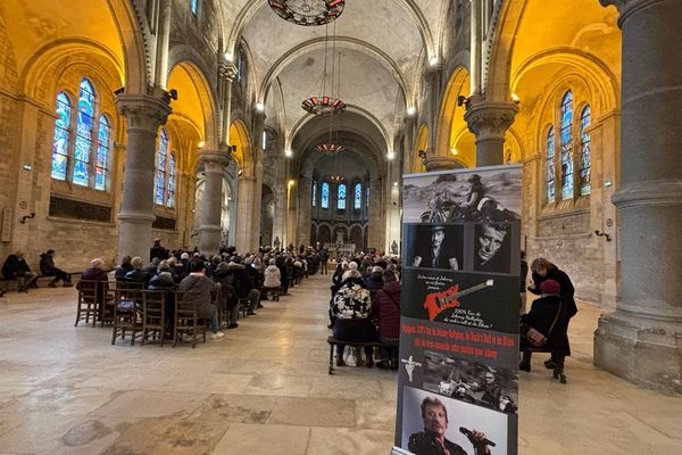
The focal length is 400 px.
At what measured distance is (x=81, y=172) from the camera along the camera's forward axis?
14.9 metres

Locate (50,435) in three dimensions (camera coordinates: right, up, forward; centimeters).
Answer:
(-218, -156, 303)

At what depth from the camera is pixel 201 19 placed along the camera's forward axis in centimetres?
1452

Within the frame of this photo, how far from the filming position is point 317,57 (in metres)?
26.9

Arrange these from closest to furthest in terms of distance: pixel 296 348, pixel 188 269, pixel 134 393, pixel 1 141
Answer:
pixel 134 393
pixel 296 348
pixel 188 269
pixel 1 141

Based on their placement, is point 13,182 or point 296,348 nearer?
point 296,348

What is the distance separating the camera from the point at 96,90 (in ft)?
50.1

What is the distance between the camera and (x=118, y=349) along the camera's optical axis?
5613 mm

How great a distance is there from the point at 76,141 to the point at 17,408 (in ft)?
45.0

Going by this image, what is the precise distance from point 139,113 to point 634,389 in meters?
11.3

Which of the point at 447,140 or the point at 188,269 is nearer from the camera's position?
the point at 188,269

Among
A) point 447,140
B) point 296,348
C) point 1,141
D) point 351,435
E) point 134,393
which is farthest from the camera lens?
point 447,140

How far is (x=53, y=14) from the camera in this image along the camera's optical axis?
11211mm

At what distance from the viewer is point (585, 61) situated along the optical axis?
11773 mm

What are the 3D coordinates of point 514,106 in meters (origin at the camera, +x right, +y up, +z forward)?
(4.24, 2.96, 9.88)

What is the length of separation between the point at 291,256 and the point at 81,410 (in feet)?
44.4

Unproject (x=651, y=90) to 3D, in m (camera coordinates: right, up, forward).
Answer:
(3.61, 1.59, 4.69)

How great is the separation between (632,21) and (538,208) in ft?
37.4

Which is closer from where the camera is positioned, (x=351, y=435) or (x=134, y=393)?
(x=351, y=435)

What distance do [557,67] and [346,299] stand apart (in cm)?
1275

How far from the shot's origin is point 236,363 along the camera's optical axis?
16.8 ft

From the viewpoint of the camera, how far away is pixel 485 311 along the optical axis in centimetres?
231

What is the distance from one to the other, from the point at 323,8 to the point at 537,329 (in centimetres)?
1737
